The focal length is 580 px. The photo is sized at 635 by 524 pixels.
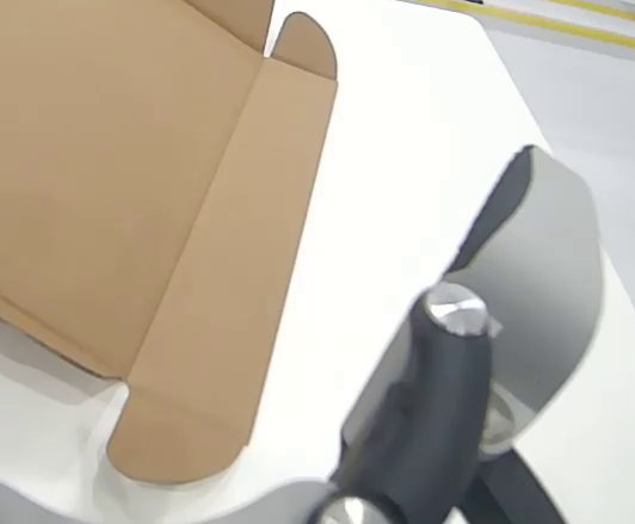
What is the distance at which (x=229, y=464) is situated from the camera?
27.6 cm

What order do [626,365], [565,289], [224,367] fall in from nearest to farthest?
[565,289]
[224,367]
[626,365]

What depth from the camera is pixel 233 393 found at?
30.0cm

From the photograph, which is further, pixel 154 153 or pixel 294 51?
pixel 294 51

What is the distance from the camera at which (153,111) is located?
361mm

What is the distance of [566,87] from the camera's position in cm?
233.0

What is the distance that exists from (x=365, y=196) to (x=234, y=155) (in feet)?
0.32

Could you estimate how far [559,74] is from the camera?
2.37 m

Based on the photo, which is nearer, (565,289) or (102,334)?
(565,289)

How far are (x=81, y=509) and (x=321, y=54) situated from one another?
0.37m

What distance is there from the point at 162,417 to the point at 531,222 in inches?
8.53

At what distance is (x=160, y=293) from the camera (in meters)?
0.31

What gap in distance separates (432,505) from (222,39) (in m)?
0.43

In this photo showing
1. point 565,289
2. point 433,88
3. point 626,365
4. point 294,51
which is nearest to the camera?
point 565,289

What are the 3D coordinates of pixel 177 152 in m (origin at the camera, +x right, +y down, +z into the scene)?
(-0.087, -0.069, 0.362)

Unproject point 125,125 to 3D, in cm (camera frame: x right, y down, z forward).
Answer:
(-11.6, -8.3, 34.1)

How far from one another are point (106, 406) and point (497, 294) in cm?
22.8

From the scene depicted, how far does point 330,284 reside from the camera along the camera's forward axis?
0.37 m

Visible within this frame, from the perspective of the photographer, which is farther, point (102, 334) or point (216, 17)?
point (216, 17)

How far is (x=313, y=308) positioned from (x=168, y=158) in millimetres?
126

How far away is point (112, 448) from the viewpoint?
250 mm

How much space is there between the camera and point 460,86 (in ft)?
1.80

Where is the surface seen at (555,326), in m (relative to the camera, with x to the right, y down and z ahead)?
(0.033, 0.009, 0.095)
